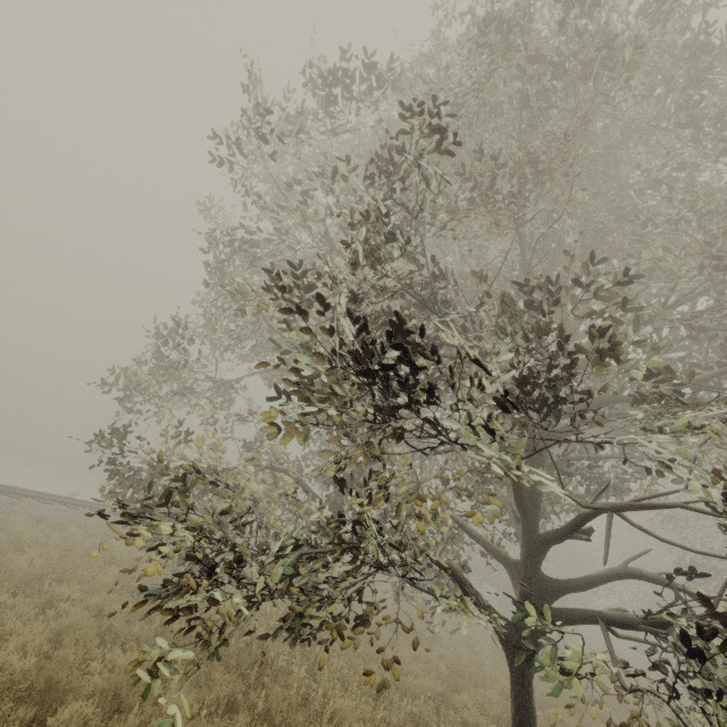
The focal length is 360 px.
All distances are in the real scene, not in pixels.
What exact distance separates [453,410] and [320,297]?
155 centimetres

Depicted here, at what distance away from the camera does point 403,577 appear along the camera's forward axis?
3775 millimetres

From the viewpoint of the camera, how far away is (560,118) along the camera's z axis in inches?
308

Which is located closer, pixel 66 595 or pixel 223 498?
pixel 223 498

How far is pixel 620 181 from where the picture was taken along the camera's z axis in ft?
25.9

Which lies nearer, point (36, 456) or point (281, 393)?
point (281, 393)

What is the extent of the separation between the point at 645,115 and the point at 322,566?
9446 mm

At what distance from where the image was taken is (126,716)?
514 centimetres

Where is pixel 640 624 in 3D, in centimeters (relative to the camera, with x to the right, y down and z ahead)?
(356, 336, 468)

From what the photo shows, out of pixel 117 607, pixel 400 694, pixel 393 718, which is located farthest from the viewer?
pixel 400 694

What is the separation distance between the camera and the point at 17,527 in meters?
10.8

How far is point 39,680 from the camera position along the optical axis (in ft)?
14.5

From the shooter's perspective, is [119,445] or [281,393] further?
[119,445]

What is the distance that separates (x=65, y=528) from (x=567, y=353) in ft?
55.4

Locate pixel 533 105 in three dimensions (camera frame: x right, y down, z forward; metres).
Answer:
(2.95, -4.49, 6.31)

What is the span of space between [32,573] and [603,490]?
431 inches

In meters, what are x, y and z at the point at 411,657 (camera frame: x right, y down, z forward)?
(1.45, 8.79, 10.88)

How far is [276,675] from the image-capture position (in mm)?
6977

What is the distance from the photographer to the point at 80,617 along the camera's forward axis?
6094 millimetres

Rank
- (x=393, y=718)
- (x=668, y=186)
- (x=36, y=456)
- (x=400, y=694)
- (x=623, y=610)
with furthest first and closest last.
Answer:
(x=36, y=456) > (x=400, y=694) > (x=668, y=186) > (x=393, y=718) > (x=623, y=610)

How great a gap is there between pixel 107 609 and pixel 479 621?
7.55 metres

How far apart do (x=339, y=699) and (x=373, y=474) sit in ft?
16.6

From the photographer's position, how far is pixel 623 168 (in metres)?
9.91
